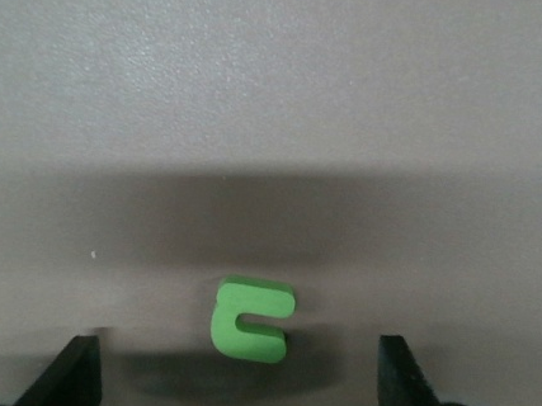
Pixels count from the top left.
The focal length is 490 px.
finger-to-green foam letter gap (cm): 2
